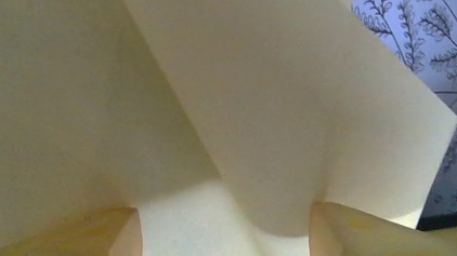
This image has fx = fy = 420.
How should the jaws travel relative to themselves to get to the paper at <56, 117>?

3 cm left, 3 cm up, 0 cm forward

